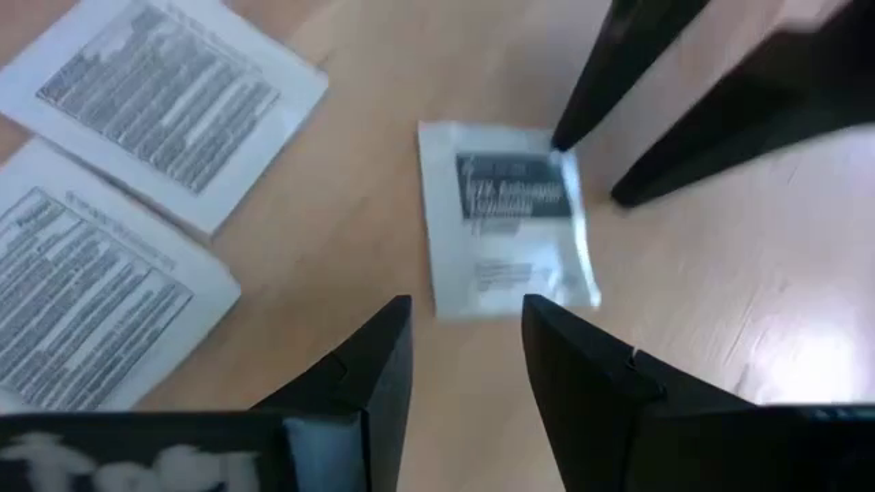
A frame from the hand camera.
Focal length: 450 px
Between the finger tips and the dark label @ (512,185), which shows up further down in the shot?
The finger tips

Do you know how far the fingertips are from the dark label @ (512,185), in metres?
0.046 m

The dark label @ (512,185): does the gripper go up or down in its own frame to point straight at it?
Up

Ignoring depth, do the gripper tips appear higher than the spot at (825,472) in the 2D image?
Yes

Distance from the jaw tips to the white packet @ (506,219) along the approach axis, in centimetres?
3.0 cm

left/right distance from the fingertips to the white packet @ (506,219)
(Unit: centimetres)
Right 1.0 cm

